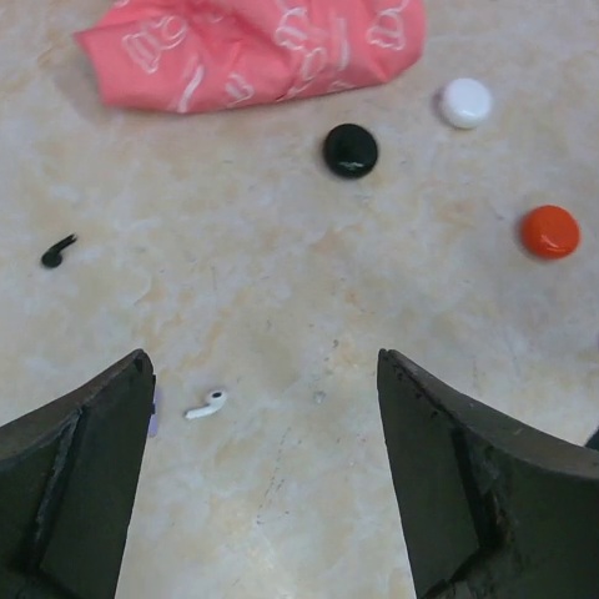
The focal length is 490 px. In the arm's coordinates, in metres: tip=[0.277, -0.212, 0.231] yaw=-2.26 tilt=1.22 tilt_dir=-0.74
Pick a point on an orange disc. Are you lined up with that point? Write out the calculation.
Orange disc: at (549, 227)
Where the gripper would land, going straight down: (233, 426)
Offset right in the picture ≈ 0.266 m
Offset up in the picture ≈ 0.165 m
Picture right, in the arm's axes = (cos(yaw), sin(yaw)) = (cos(-2.26), sin(-2.26)) = (-0.636, -0.772)
Picture up, in the arm's axes = (-sin(yaw), cos(yaw)) = (0.772, -0.636)
Move = offset right × picture right + offset up × picture up = 0.266 × (-0.636, -0.772) + 0.165 × (0.772, -0.636) = (-0.042, -0.310) m
Target = tip + move = (0.277, -0.212) + (-0.042, -0.310) = (0.235, -0.522) m
Length of the move = √((-0.042)² + (-0.310)²) = 0.313 m
Lined up (within 0.02 m)? 0.313 ≥ 0.02, so no
